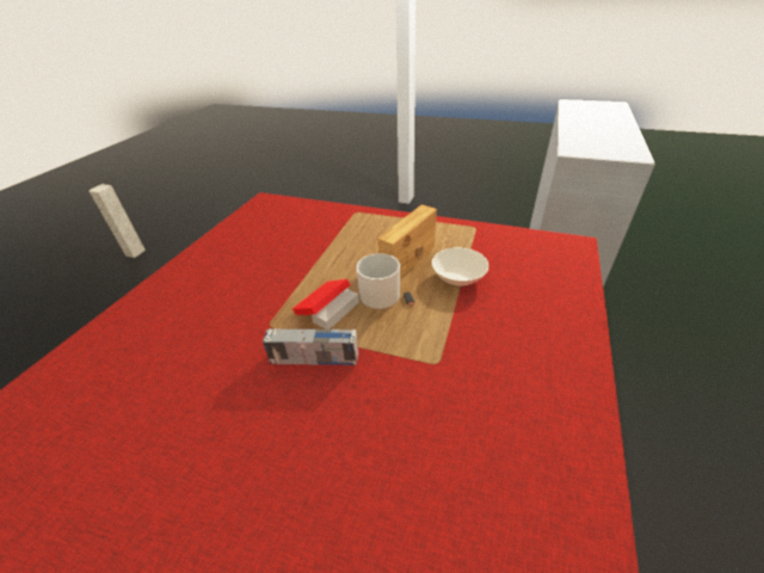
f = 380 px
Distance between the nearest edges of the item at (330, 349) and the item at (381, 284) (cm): 14.2
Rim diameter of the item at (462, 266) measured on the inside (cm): 14.1
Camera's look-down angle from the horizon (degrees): 39
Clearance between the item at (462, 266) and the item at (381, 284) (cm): 9.5
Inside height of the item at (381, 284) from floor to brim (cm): 8.7
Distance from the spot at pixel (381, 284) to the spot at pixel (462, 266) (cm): 27.3
